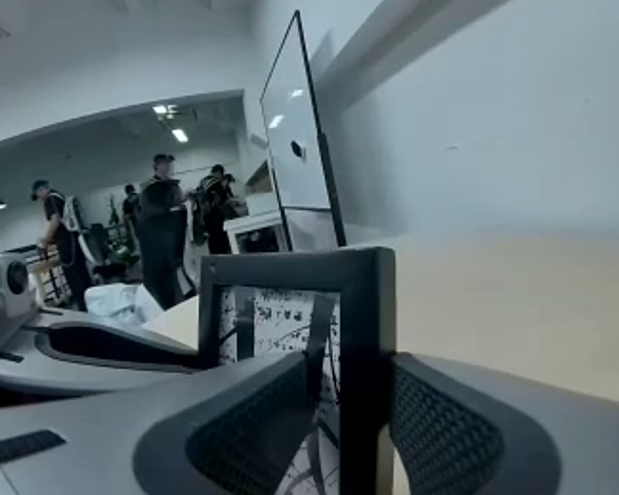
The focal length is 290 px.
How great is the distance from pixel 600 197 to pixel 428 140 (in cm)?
63.1

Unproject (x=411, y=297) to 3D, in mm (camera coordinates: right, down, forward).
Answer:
(170, 87, 468)

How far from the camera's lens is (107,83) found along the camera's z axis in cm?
249.4

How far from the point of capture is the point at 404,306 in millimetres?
442

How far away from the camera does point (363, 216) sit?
171.6 cm

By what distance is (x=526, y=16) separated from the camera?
1.436 feet

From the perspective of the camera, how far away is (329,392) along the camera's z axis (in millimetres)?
112

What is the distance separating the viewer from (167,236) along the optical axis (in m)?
1.578

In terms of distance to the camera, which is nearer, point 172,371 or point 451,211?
point 172,371

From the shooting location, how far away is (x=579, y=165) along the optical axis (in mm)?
465

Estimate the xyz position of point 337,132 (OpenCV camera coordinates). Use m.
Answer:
(0.166, -0.732, 1.743)

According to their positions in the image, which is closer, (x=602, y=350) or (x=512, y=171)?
(x=602, y=350)

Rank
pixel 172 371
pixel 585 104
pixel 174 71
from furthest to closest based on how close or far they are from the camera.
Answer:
1. pixel 174 71
2. pixel 585 104
3. pixel 172 371

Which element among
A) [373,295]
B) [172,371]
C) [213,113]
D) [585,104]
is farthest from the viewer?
[213,113]

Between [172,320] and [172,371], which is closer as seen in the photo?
[172,371]

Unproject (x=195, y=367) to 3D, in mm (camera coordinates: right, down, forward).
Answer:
(-60, 64, 148)

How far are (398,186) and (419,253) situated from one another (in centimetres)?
66.0

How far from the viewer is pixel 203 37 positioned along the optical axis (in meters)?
2.675

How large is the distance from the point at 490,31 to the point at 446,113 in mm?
308

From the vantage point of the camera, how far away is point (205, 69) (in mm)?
2761

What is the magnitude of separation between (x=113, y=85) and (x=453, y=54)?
10.847ft

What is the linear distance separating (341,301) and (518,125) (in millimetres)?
785

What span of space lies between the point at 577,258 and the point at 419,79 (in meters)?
0.828
